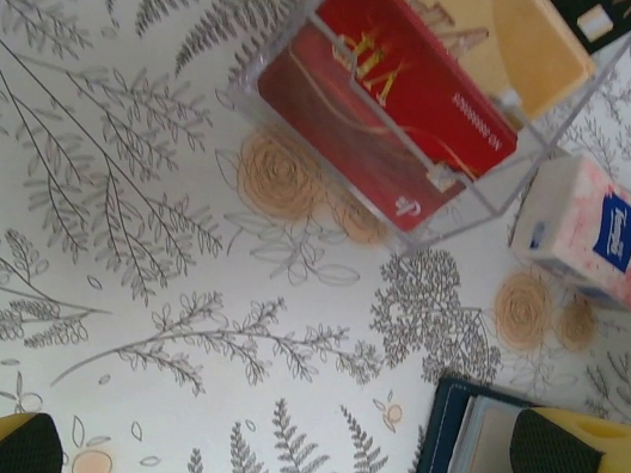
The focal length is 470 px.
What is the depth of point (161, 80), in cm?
17.1
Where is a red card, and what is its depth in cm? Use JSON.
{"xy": [385, 88], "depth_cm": 16.8}
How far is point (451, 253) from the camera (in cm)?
22.1
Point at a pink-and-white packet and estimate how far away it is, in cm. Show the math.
Position in the image: (584, 234)
Edge pixels: (570, 281), (618, 185)
Apparent size = √((618 − 570)² + (281 − 185)²) = 107 px
Physical size ≈ 5.2 cm
Distance = focal length × physical size / apparent size = 470 × 5.2 / 107 = 22.8 cm
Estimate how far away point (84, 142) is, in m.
0.16
